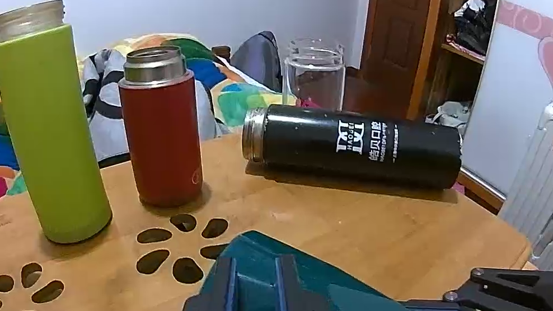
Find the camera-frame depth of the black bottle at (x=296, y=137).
30.6 cm.

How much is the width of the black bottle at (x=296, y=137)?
5.9 cm.

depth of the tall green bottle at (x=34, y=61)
17.5 cm.

